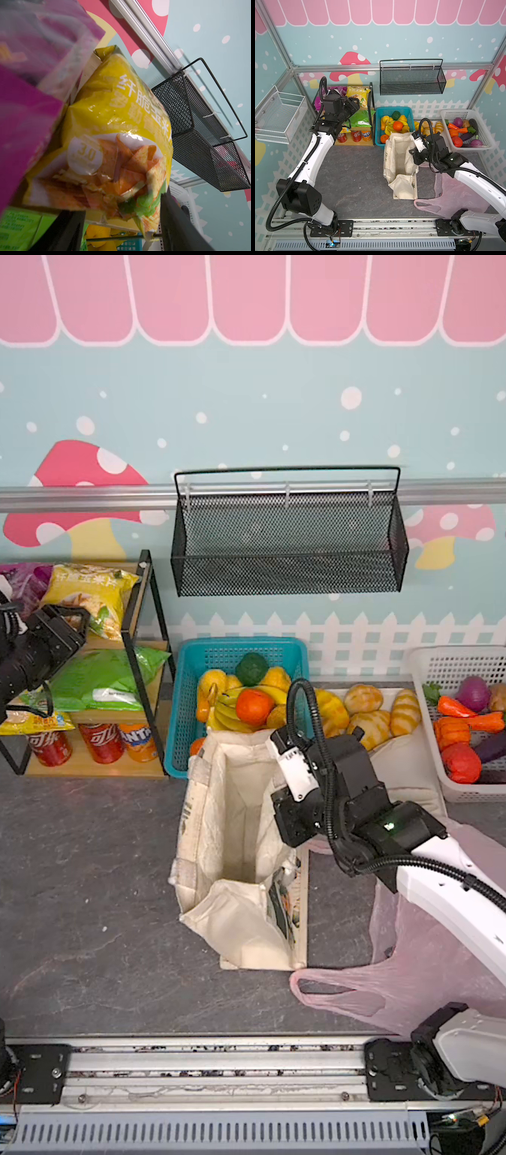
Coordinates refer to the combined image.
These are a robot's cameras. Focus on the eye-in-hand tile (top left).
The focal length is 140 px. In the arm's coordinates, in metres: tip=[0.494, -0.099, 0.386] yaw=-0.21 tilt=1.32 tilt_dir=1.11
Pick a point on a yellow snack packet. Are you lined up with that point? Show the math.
Yellow snack packet: pixel (114, 130)
Spot straight below the gripper: (120, 202)
Error right in the picture: about -0.029 m
Error up in the picture: about 0.027 m
Picture right, in the arm's axes = (cos(yaw), sin(yaw)) = (cos(-0.21), sin(-0.21)) = (0.978, -0.208)
Picture up, in the arm's axes = (-sin(yaw), cos(yaw)) = (0.208, 0.978)
Move = error right * picture right + error up * picture up = -0.029 * (0.978, -0.208) + 0.027 * (0.208, 0.978) = (-0.023, 0.032) m
Target = tip + move = (0.494, -0.099) + (-0.023, 0.032) = (0.471, -0.067) m
Length of the move = sqrt((-0.023)^2 + 0.032^2) = 0.039 m
Lined up (within 0.02 m)? 0.039 >= 0.02, so no
